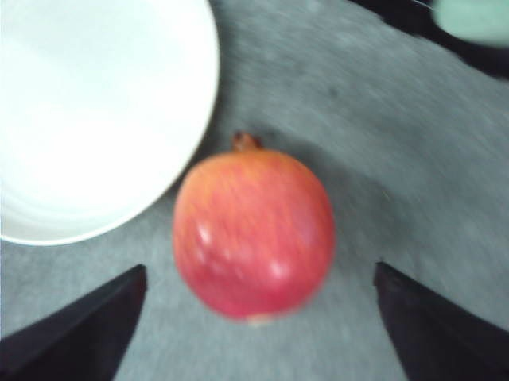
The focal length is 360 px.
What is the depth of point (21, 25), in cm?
25.2
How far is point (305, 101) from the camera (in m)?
0.22
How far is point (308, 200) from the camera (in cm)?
15.1
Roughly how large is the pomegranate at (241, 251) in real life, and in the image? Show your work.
True size ≈ 7.7 cm
Endpoints: (212, 309), (291, 157)
Apparent size = √((291 - 212)² + (309 - 157)²) = 171 px
